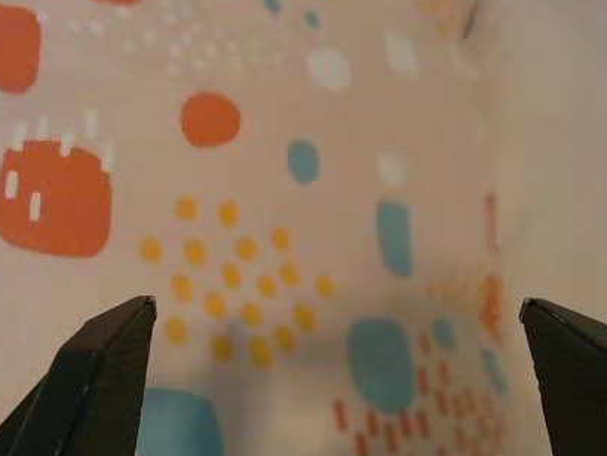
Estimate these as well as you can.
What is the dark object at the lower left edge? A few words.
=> A black gripper finger
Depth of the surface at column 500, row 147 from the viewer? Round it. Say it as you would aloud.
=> Twenty-seven centimetres
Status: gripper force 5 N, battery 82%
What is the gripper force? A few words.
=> 5 N
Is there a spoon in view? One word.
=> No
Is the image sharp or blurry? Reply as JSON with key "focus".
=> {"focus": "blurry"}
